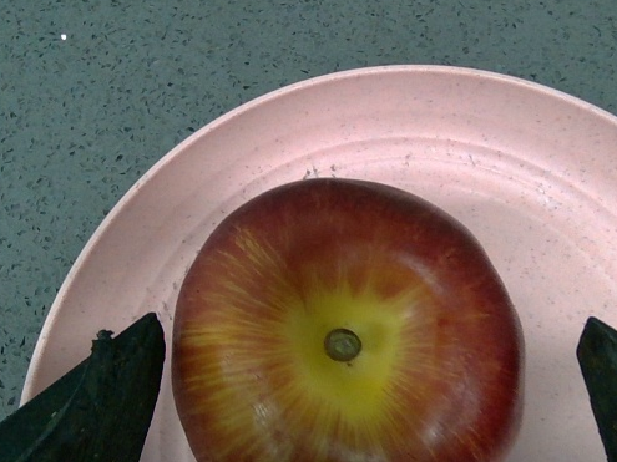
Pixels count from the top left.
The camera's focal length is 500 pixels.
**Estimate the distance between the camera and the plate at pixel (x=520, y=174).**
The camera is 168 mm from the plate at pixel (x=520, y=174).

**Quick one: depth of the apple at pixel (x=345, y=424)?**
It's roughly 86 mm from the lens.

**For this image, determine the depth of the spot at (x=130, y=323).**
Depth: 154 mm.

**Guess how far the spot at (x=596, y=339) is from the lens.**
It's roughly 92 mm from the lens.

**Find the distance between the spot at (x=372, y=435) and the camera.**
It's 85 mm away.

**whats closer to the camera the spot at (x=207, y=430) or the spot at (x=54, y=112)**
Going with the spot at (x=207, y=430).

